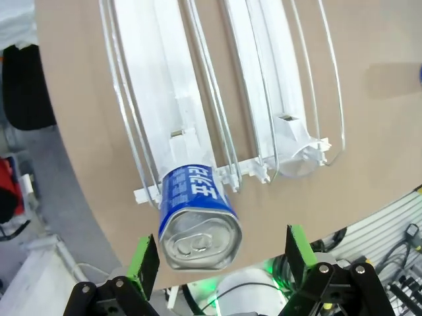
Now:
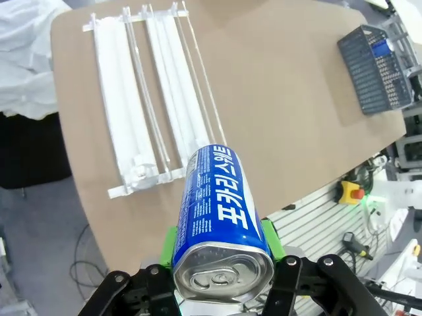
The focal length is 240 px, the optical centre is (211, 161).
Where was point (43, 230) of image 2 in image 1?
hidden
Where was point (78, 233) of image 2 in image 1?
hidden
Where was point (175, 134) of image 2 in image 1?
[251, 100]
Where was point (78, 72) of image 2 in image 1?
out of view
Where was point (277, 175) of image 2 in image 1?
[381, 171]
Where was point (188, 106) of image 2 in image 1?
[277, 49]
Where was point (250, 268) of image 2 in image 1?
moved
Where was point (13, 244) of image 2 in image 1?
[41, 178]
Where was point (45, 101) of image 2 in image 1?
hidden
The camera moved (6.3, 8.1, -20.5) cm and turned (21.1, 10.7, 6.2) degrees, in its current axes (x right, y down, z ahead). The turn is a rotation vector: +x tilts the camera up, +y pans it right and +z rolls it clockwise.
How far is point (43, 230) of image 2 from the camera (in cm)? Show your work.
Match in image 1: hidden, so can't triangulate
Depth by eye ≈ 108.0 cm
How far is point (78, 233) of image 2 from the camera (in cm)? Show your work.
Match in image 1: hidden, so can't triangulate
Depth by eye ≈ 115.0 cm
